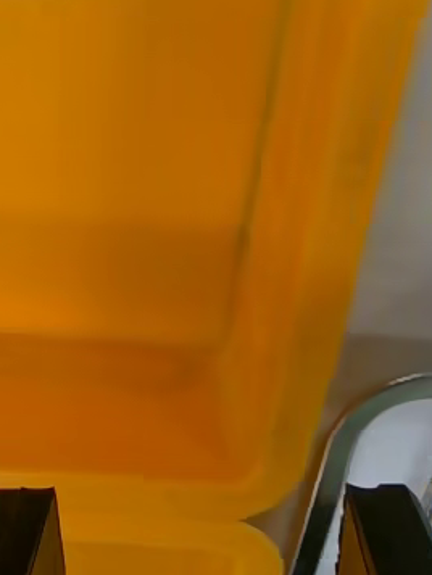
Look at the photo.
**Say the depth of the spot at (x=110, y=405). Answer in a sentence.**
The range from the camera to the spot at (x=110, y=405) is 23.4 centimeters.

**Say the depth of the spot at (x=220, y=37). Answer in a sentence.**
The range from the camera to the spot at (x=220, y=37) is 20.2 centimeters.

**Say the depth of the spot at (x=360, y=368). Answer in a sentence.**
The range from the camera to the spot at (x=360, y=368) is 27.7 centimeters.

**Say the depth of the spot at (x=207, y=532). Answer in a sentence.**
The range from the camera to the spot at (x=207, y=532) is 22.1 centimeters.

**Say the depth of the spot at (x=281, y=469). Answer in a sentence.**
The range from the camera to the spot at (x=281, y=469) is 20.9 centimeters.

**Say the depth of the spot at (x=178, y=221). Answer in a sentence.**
The range from the camera to the spot at (x=178, y=221) is 23.5 centimeters.

